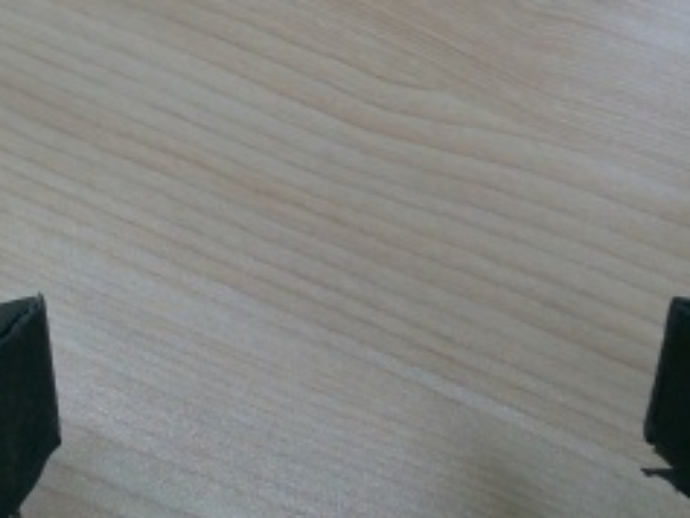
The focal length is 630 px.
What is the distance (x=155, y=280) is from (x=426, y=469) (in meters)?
0.06

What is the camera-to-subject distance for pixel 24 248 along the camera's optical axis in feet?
0.39

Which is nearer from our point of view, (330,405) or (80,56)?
(330,405)

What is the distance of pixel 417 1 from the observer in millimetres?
187

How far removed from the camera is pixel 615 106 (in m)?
0.18

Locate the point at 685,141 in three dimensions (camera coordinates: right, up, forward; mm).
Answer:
(91, 31, 178)

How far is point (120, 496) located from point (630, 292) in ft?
0.38

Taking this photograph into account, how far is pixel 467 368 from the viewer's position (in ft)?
0.42

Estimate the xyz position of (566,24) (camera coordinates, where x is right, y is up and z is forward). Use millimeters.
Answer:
(65, 69, 195)

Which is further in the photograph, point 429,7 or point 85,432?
point 429,7

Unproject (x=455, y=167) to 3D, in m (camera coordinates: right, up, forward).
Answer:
(0.026, 0.022, 0.155)

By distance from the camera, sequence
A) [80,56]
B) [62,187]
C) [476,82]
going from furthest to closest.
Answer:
[476,82], [80,56], [62,187]

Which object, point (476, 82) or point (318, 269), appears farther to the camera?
point (476, 82)

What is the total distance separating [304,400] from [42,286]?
5.4 cm

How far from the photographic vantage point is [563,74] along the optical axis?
182mm

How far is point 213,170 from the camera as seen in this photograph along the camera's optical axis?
0.457 feet

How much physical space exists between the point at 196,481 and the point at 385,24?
0.430 ft

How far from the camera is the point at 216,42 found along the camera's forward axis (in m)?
0.16

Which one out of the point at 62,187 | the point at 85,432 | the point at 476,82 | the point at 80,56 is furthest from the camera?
the point at 476,82

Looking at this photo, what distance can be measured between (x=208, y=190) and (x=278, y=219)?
0.054 feet

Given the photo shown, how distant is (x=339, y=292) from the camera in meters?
0.13

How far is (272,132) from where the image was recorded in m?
0.15

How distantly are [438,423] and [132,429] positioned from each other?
0.06 m
